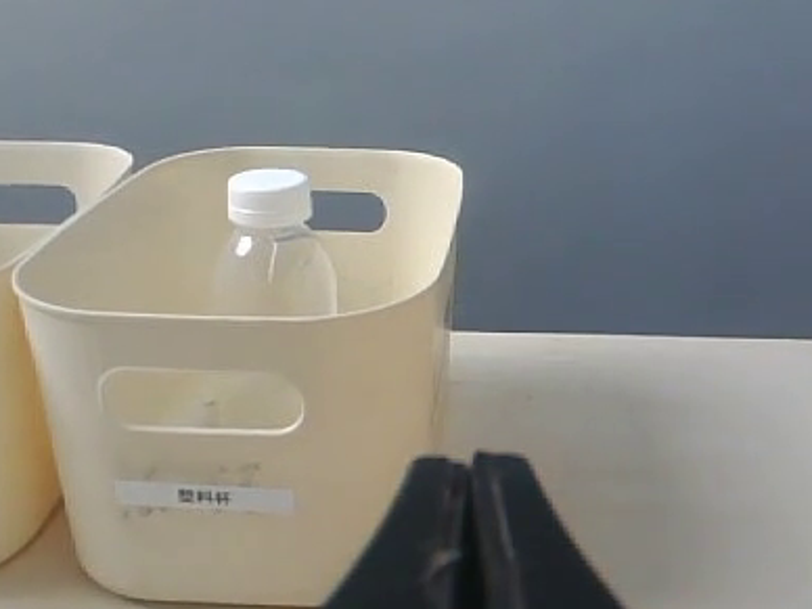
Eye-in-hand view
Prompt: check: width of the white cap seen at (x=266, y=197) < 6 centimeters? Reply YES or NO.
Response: YES

